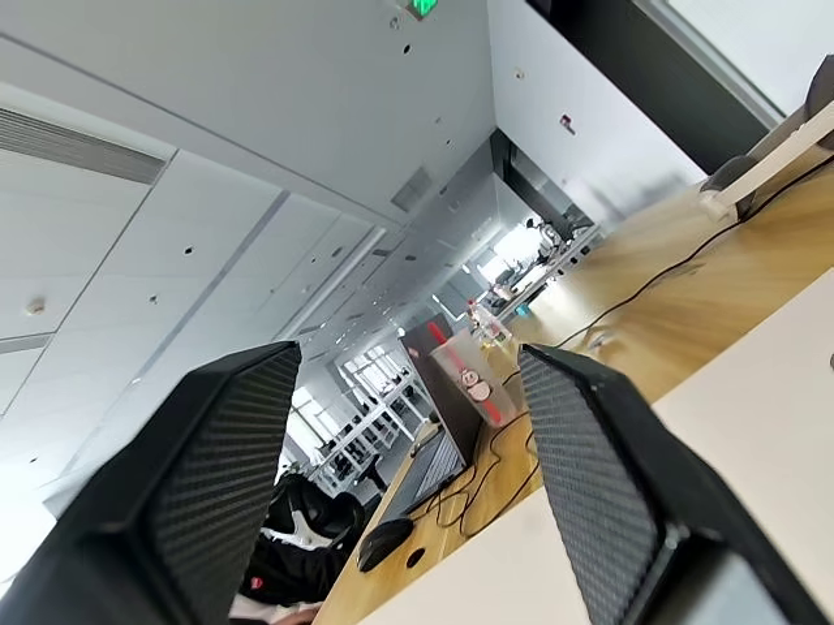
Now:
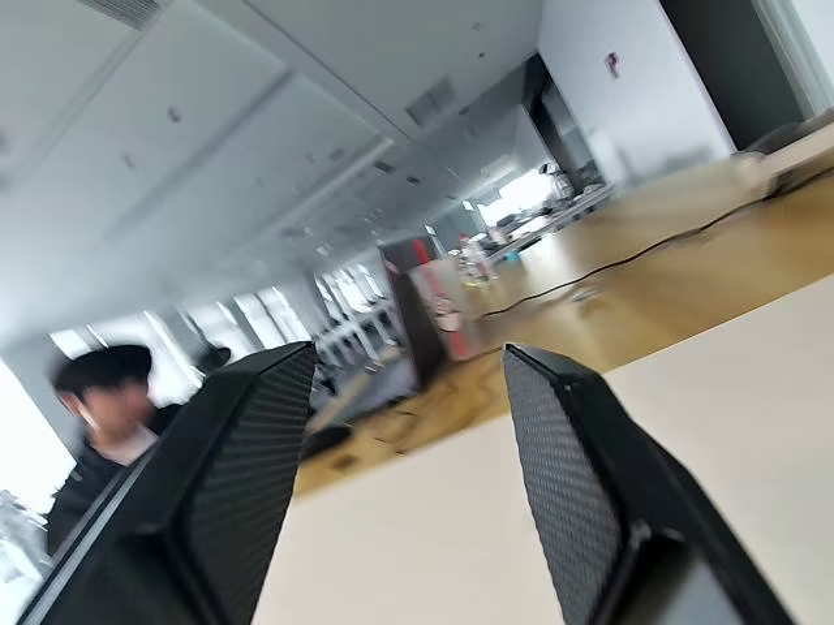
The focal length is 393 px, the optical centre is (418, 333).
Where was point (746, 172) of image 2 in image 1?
[711, 205]
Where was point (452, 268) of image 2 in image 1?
[468, 336]
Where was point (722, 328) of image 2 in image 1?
[733, 354]
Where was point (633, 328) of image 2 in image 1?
[654, 366]
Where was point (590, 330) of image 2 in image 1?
hidden
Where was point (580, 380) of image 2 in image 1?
on the gripper
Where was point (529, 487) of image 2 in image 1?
on the gripper
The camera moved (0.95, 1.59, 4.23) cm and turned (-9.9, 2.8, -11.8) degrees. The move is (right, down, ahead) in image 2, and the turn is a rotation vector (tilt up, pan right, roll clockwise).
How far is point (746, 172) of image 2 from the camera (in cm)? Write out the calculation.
In image 1: (711, 205)
Lens distortion: small
Corrected for the turn = (711, 205) rotated by (9.9, -2.8, 11.8) degrees = (725, 196)
Shift in y = 196 - 172 = 24 px
Pixels from centre = 196 - 333 = -137 px
Depth = (focal length · move down - pixels from centre · move ahead) / shift = (393 · 1.59 - (-137) · 4.23) / 24 = (624.87 - (-579.51)) / 24 = 1204.38 / 24 = 50.2 cm
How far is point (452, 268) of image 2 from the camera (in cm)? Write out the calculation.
In image 1: (468, 336)
Lens distortion: small
Corrected for the turn = (468, 336) rotated by (9.9, -2.8, 11.8) degrees = (454, 276)
Shift in y = 276 - 268 = 8 px, too small to triangulate
Depth ≈ 62.7 cm
